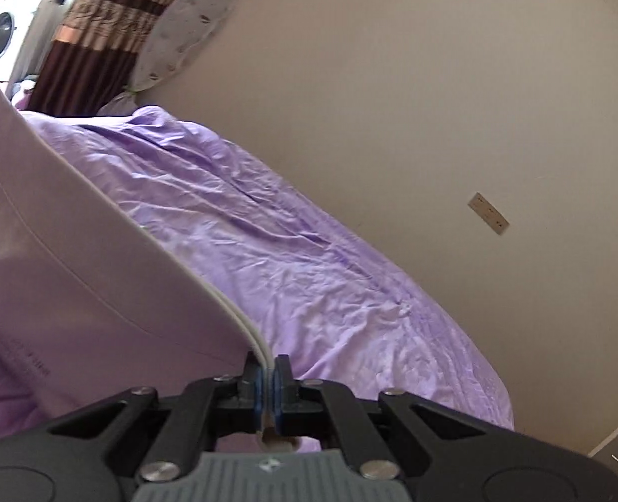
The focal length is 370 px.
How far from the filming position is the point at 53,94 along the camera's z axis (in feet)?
4.422

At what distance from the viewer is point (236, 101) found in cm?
195.3

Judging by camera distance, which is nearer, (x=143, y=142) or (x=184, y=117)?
(x=143, y=142)

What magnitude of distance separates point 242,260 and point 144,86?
5.472ft

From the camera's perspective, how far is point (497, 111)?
1.678m

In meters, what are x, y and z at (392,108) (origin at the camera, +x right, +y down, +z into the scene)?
(0.443, -0.739, 1.808)

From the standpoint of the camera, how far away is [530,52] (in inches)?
60.40

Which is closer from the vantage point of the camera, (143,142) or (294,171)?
(143,142)

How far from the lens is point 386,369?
2.420 ft

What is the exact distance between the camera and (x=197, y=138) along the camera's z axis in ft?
3.592

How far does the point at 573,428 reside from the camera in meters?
1.849

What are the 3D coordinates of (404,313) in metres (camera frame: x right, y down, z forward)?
(0.278, 0.175, 1.046)

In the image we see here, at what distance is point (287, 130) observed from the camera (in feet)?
6.389

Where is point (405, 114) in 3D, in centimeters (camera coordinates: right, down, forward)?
(50.9, -70.5, 180.4)

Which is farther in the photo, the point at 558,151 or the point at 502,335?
the point at 502,335

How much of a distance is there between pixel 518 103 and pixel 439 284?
1084mm

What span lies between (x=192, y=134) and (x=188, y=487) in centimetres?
108.6

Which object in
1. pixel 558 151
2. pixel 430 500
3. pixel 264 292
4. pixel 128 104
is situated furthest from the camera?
pixel 128 104

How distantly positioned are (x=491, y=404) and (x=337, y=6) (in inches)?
76.57

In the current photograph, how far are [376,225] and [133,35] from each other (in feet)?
5.484

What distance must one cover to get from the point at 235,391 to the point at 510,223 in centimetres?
203.5

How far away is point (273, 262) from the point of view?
2.744ft

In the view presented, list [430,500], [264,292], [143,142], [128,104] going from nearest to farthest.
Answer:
[430,500] < [264,292] < [143,142] < [128,104]
